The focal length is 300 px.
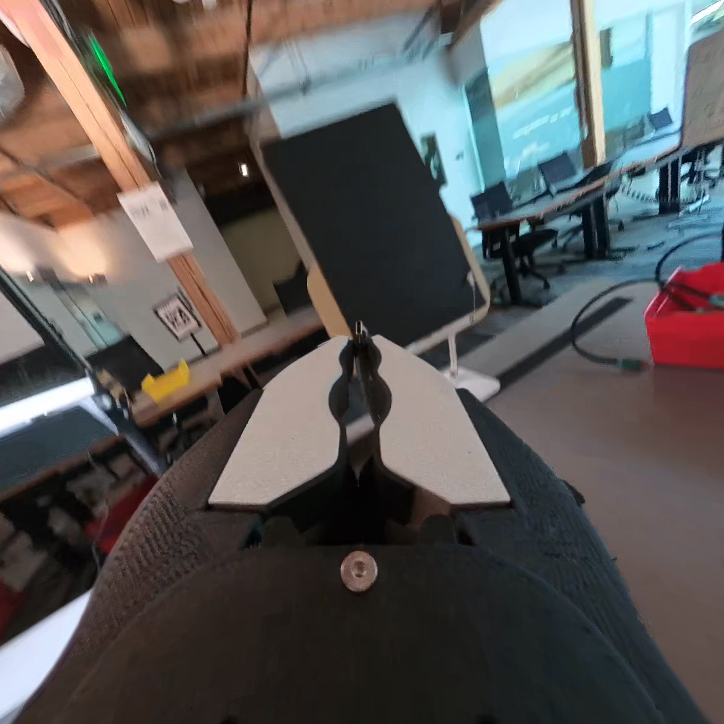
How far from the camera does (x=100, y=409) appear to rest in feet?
1.539

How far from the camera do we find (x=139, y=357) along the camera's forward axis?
2.651 metres

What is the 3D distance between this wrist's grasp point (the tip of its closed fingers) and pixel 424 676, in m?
0.116

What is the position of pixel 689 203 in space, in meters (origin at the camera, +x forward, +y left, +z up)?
(3.148, -3.391, 1.647)

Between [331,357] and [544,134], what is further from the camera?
[544,134]

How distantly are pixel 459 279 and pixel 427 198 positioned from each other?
171 mm

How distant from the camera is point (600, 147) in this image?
3.689 m

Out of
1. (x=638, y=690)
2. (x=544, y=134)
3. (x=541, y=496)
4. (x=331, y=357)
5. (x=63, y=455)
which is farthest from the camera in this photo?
(x=544, y=134)

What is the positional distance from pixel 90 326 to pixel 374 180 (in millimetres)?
5892

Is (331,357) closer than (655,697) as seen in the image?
No

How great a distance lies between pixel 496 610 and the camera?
4.5 cm

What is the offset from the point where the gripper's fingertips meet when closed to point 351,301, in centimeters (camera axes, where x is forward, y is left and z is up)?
(42.0, 1.9, 10.3)

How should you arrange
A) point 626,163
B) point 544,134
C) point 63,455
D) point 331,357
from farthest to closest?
point 544,134 → point 626,163 → point 63,455 → point 331,357

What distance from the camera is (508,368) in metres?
0.692

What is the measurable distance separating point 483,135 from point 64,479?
6.491 metres

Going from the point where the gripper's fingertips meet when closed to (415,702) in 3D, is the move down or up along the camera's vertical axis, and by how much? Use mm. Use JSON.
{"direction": "down", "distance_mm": 52}

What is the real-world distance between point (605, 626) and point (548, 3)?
7.162 metres

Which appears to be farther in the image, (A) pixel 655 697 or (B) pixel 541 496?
(B) pixel 541 496

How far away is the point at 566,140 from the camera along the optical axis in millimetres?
4592

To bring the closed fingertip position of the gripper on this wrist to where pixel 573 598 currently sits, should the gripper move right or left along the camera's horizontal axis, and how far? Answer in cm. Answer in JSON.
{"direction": "right", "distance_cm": 3.5}

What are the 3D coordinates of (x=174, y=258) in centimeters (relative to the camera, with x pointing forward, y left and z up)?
(229.9, 141.7, 78.6)

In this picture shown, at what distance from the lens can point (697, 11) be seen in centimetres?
425.6

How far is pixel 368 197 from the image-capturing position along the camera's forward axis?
0.573 m

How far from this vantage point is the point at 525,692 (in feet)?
0.125

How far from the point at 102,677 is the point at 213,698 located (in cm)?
1.5

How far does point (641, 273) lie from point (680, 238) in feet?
2.432

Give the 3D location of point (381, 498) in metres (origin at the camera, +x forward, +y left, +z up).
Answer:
(0.075, -0.005, -0.034)
